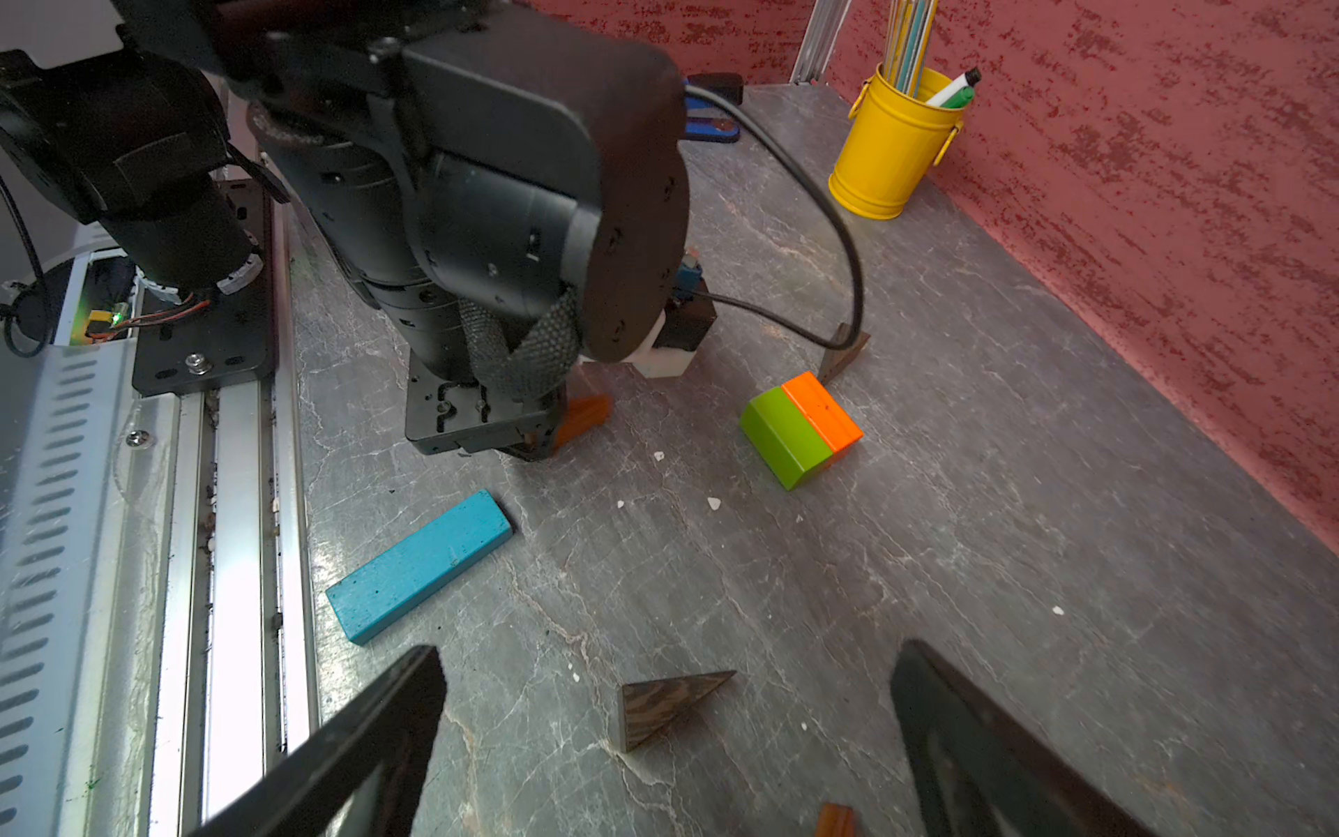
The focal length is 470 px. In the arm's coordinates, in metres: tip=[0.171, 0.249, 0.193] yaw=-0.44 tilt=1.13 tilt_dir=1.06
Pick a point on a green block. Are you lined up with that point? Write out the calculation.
Green block: pixel (792, 448)
Going straight down, the gripper lands at: (610, 748)
Gap right in the image ≈ 0.108 m
Gap up in the image ≈ 0.156 m
Image right, in the arm's axes = (cos(yaw), sin(yaw)) = (cos(-0.44), sin(-0.44)) = (0.905, -0.426)
Image up, in the arm's axes = (-sin(yaw), cos(yaw)) = (0.426, 0.905)
Move = gap right · image right + gap up · image up = 0.108 · (0.905, -0.426) + 0.156 · (0.426, 0.905) = (0.164, 0.095) m
Goal = tip + move = (0.171, 0.249) + (0.164, 0.095) = (0.335, 0.344) m
Length of the move = √(0.164² + 0.095²) = 0.190 m
Lined up (within 0.02 m)? 0.190 ≥ 0.02, so no
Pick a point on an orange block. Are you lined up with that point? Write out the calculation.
Orange block: pixel (830, 420)
Going straight down, the gripper lands at: (610, 748)
Gap right in the image ≈ 0.139 m
Gap up in the image ≈ 0.181 m
Image right, in the arm's axes = (cos(yaw), sin(yaw)) = (cos(-0.44), sin(-0.44)) = (0.905, -0.426)
Image up, in the arm's axes = (-sin(yaw), cos(yaw)) = (0.426, 0.905)
Move = gap right · image right + gap up · image up = 0.139 · (0.905, -0.426) + 0.181 · (0.426, 0.905) = (0.203, 0.105) m
Goal = tip + move = (0.171, 0.249) + (0.203, 0.105) = (0.374, 0.354) m
Length of the move = √(0.203² + 0.105²) = 0.229 m
Lined up (within 0.02 m)? 0.229 ≥ 0.02, so no
